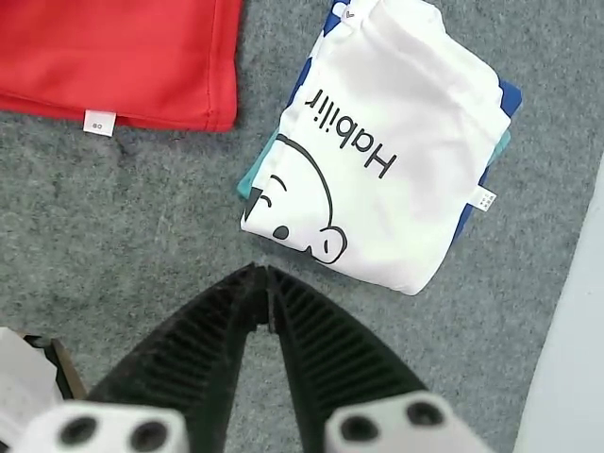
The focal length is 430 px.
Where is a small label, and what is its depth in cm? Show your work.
Pixel: (99, 123)
Edge pixels: (97, 133), (101, 111)
Apparent span = √((101 - 97)² + (133 - 111)²) = 22 px
Physical span ≈ 1.3 cm
Distance = focal length × physical span / apparent span = 430 × 1.3 / 22 = 25.4 cm
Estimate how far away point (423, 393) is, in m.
0.081
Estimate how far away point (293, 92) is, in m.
0.296
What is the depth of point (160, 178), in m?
0.273
